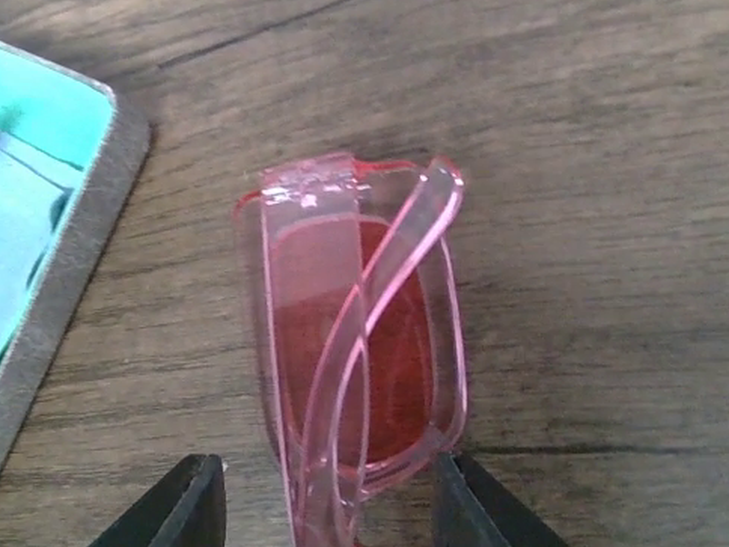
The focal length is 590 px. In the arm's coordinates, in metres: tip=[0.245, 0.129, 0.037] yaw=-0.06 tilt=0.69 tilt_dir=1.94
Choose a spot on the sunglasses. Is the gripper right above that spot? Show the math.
Sunglasses: pixel (359, 353)
Where the gripper would land: (365, 472)
Offset right in the image ≈ 0.000 m
Offset up in the image ≈ 0.024 m
Image right, in the arm's axes = (cos(yaw), sin(yaw)) = (cos(-0.06), sin(-0.06)) = (0.998, -0.060)
Image up, in the arm's axes = (-sin(yaw), cos(yaw)) = (0.060, 0.998)
Move = offset right · image right + offset up · image up = 0.000 · (0.998, -0.060) + 0.024 · (0.060, 0.998) = (0.001, 0.024) m
Target = tip + move = (0.245, 0.129) + (0.001, 0.024) = (0.246, 0.153) m
Distance to move = √(0.001² + 0.024²) = 0.024 m
Lined up (within 0.02 m)? 0.024 ≥ 0.02, so no
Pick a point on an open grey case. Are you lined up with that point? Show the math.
Open grey case: pixel (33, 324)
Where the gripper would land: (365, 472)
Offset right in the image ≈ -0.077 m
Offset up in the image ≈ 0.031 m
Image right, in the arm's axes = (cos(yaw), sin(yaw)) = (cos(-0.06), sin(-0.06)) = (0.998, -0.060)
Image up, in the arm's axes = (-sin(yaw), cos(yaw)) = (0.060, 0.998)
Move = offset right · image right + offset up · image up = -0.077 · (0.998, -0.060) + 0.031 · (0.060, 0.998) = (-0.075, 0.036) m
Target = tip + move = (0.245, 0.129) + (-0.075, 0.036) = (0.170, 0.165) m
Distance to move = √((-0.075)² + 0.036²) = 0.083 m
Lined up (within 0.02 m)? 0.083 ≥ 0.02, so no
